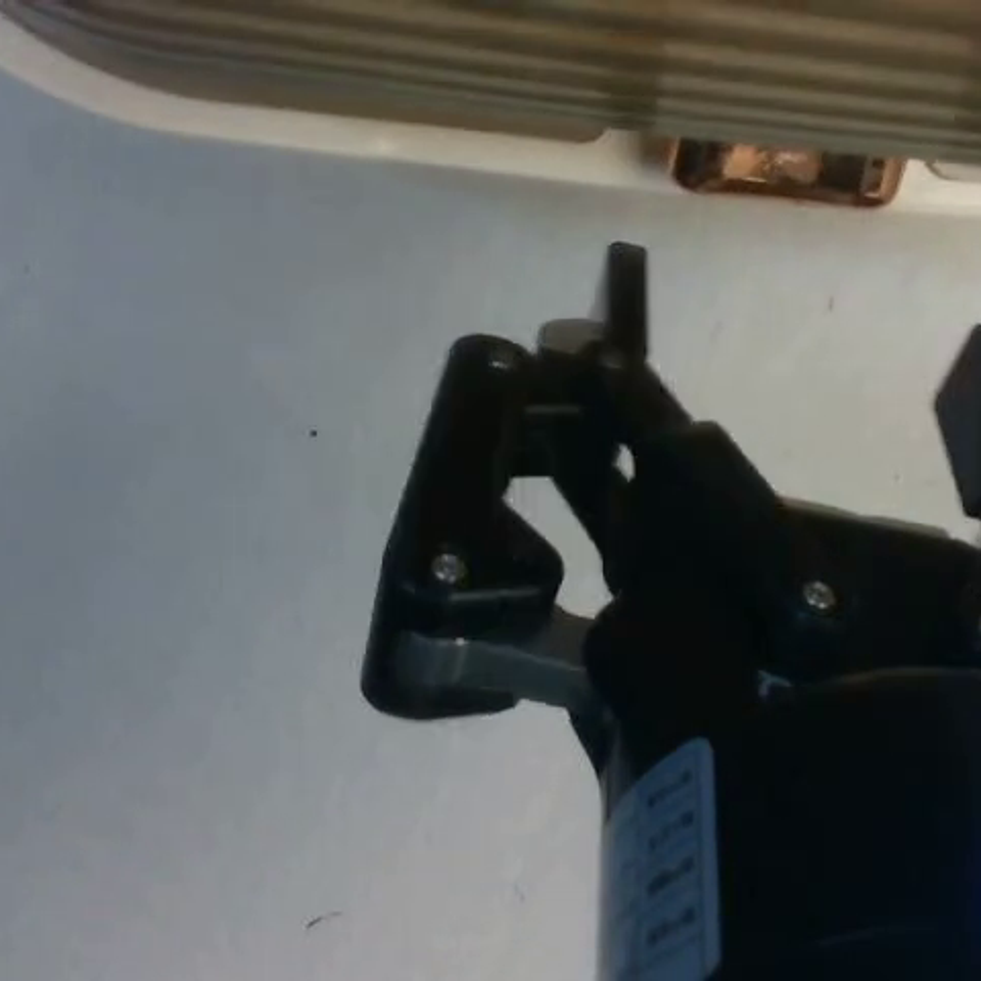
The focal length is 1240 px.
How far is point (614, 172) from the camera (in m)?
0.379
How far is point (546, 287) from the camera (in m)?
0.393
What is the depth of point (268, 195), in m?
0.370
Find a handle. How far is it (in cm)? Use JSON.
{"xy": [785, 170], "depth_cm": 37.3}
